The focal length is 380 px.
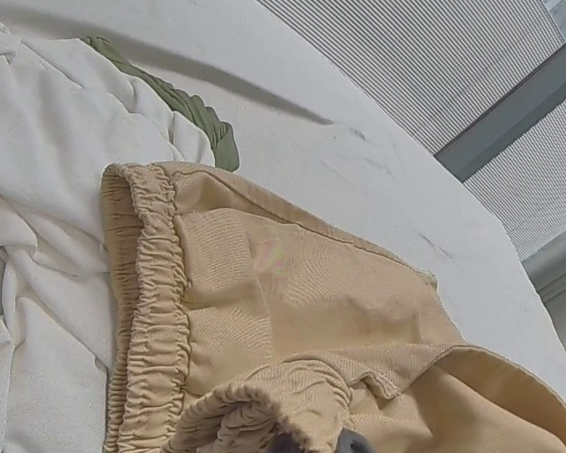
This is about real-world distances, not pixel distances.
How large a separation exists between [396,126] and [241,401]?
111.4 cm

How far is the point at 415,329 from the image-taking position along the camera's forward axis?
14.63 inches

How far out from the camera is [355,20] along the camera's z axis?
3.609 ft

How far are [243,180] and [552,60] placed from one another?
1484 millimetres

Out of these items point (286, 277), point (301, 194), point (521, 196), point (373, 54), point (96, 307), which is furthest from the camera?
point (521, 196)

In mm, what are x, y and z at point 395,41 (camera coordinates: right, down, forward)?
(361, -608, 1145)

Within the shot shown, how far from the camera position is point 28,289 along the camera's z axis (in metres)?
0.139

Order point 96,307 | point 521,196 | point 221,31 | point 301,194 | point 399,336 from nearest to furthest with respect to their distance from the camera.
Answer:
point 96,307, point 399,336, point 301,194, point 221,31, point 521,196

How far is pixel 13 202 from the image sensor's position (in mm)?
147

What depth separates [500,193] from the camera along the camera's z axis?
57.73 inches

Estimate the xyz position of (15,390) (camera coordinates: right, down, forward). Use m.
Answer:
(-0.098, 0.059, 0.117)

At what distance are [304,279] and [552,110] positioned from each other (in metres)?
1.399

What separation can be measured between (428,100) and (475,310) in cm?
94.6

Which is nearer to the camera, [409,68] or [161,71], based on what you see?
[161,71]

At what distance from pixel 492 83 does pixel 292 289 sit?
136.6cm

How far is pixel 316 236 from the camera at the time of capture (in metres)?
0.338

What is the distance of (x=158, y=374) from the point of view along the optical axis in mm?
149

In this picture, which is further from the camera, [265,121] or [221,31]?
[221,31]

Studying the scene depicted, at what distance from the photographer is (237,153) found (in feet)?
1.089

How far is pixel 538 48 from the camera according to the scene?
113.8cm

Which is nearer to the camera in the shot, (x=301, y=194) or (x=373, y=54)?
(x=301, y=194)

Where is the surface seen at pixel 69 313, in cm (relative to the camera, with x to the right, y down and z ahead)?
(-8.8, 3.5, 14.4)
